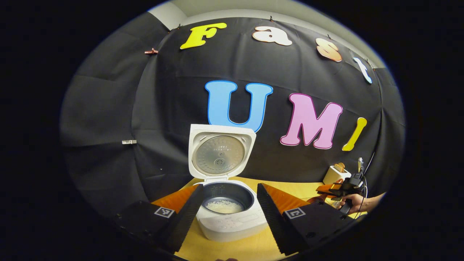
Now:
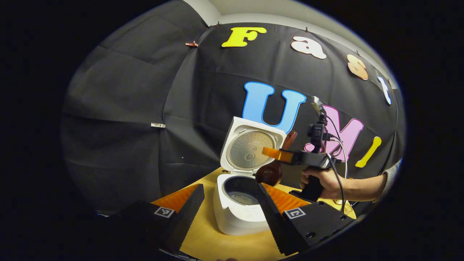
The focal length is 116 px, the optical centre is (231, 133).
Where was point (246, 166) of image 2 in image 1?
[219, 171]
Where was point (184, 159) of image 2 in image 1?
[163, 170]
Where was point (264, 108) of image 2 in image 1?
[229, 106]
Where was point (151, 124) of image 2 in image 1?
[122, 142]
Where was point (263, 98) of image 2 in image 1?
[226, 96]
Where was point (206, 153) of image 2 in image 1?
[182, 161]
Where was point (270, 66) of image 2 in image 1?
[230, 61]
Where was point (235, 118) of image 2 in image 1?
[192, 126]
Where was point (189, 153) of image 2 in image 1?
[167, 164]
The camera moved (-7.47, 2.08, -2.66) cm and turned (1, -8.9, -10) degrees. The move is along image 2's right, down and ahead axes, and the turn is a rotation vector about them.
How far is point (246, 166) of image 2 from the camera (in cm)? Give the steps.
Same point in image 1: (219, 171)
Lens distortion: too large to triangulate
Depth by eye ≈ 48.3 cm
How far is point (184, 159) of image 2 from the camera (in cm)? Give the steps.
Same point in image 1: (163, 170)
Lens distortion: too large to triangulate
Depth by eye ≈ 78.3 cm
